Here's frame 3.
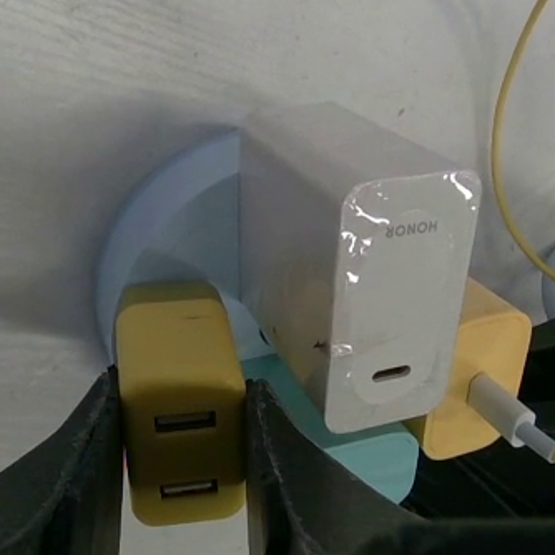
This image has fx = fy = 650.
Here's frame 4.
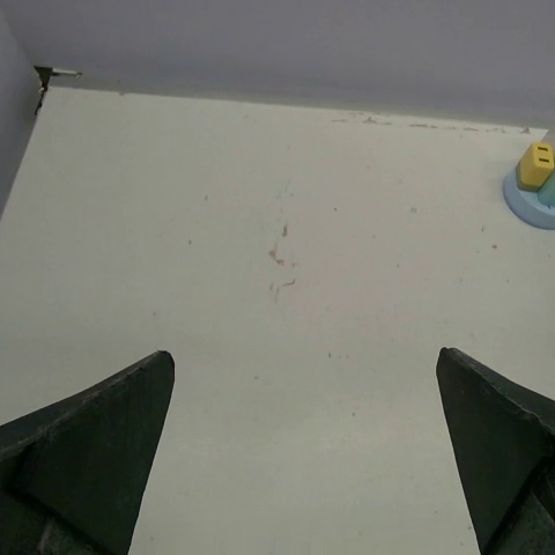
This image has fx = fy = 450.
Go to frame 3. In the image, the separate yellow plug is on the left.
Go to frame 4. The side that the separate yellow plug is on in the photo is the right.
